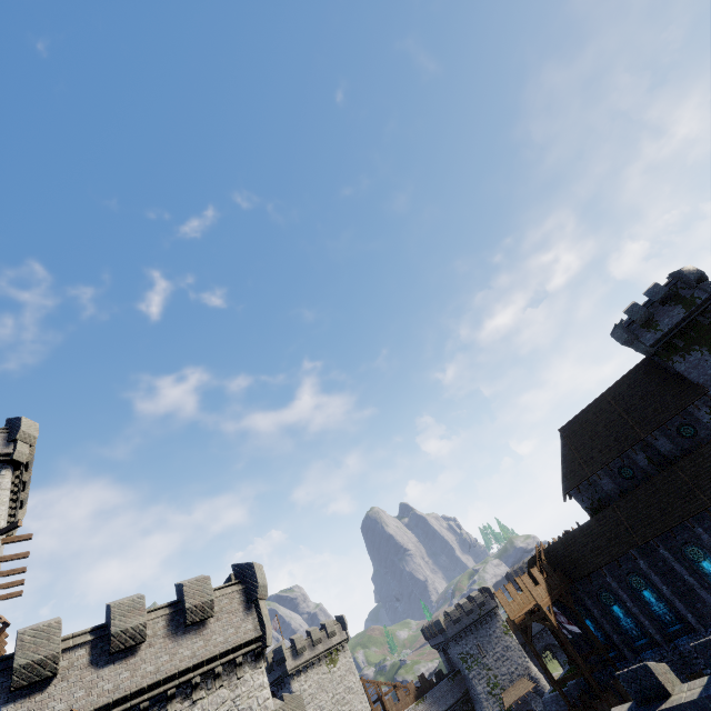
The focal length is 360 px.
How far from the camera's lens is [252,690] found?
16.8 meters

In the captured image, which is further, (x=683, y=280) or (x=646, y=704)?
(x=683, y=280)

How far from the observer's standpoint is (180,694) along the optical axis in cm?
1544

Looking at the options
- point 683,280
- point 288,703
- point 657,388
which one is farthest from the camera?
point 657,388

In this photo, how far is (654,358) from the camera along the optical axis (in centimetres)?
3300

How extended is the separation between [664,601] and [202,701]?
33479mm

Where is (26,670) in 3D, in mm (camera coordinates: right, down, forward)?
(-12284, 11746, 13258)

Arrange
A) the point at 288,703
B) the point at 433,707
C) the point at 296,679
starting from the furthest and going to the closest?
the point at 433,707 > the point at 296,679 > the point at 288,703

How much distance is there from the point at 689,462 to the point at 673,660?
48.3 feet

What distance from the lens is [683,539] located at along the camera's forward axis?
27.4 m

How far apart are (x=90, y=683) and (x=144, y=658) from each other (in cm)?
191

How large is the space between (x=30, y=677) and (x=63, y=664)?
1.06 meters

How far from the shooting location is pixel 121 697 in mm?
14234

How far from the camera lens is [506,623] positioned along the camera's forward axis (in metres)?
57.2

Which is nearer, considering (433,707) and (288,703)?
(288,703)

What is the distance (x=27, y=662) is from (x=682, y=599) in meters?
40.3

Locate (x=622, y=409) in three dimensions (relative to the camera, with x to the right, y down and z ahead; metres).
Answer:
(26.02, 5.25, 34.62)

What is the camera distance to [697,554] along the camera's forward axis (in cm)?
2681

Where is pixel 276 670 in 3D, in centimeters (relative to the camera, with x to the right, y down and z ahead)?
(-1012, 4014, 4531)

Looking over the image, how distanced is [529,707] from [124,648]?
205 feet

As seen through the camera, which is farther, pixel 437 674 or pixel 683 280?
pixel 437 674

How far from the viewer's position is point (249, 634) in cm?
1798

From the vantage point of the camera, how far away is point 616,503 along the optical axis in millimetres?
31922
